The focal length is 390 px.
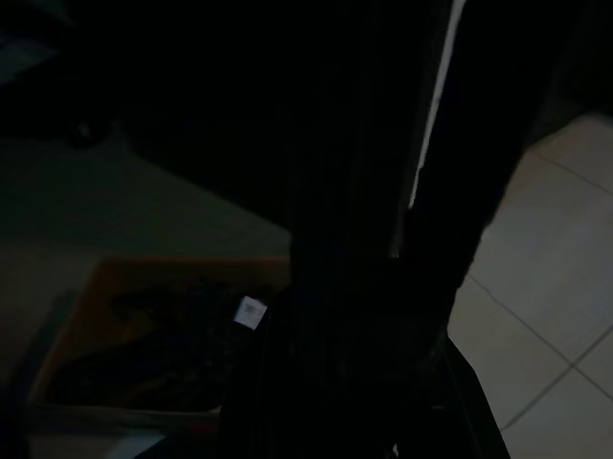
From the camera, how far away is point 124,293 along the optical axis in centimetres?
77.2

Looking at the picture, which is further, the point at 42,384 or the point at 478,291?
the point at 478,291

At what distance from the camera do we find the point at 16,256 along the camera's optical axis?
922 millimetres

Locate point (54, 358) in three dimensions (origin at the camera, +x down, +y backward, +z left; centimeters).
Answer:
(21.5, -62.0, 40.5)

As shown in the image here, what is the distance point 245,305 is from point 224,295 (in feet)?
0.133

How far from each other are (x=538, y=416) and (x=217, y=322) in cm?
58.3

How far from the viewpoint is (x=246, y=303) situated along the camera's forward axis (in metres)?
0.684

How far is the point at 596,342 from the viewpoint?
769mm

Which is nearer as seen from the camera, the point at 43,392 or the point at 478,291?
the point at 43,392

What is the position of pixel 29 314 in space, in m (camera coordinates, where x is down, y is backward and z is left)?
(0.193, -0.826, 0.592)

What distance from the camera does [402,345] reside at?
0.213 ft

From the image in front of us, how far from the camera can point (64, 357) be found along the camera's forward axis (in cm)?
64.1

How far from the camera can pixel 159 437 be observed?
2.102ft

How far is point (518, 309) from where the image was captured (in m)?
0.815

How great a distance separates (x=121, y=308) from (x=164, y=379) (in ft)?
0.711

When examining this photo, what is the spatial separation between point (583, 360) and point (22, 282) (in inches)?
46.97

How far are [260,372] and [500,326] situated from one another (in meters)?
0.850

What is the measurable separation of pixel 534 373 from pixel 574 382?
6.8 cm

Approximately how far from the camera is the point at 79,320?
27.00 inches

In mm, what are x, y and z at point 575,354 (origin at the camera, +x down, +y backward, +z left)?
(255, -753, -526)
